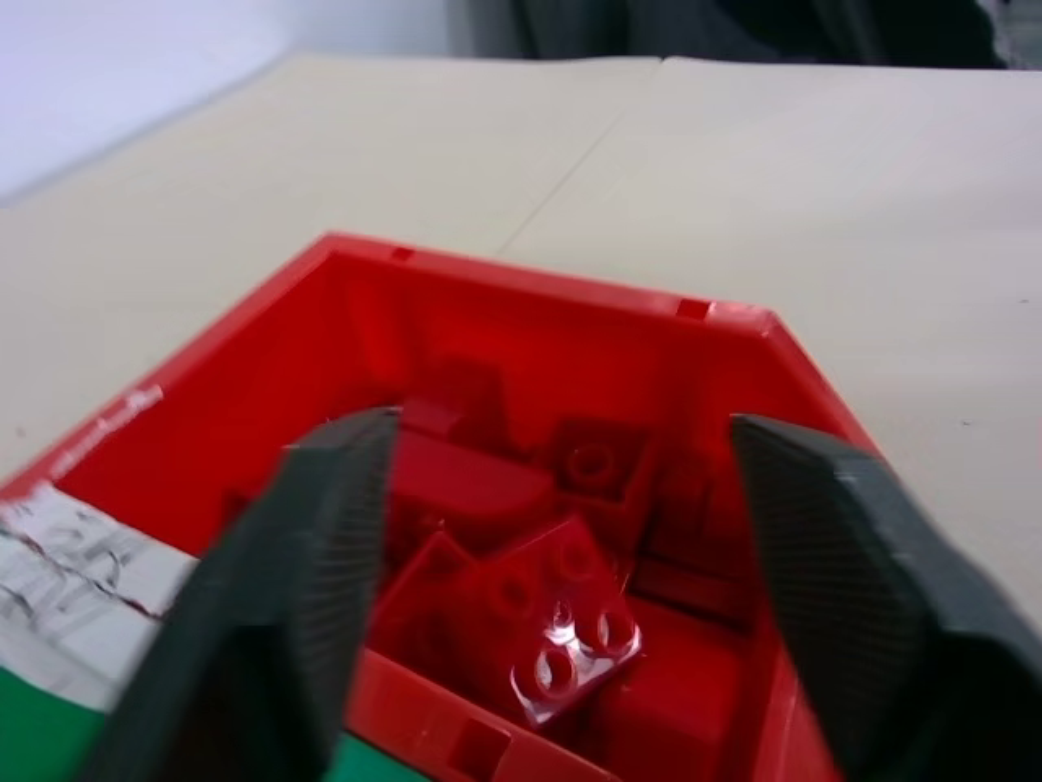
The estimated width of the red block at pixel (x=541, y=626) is 4.1 cm.
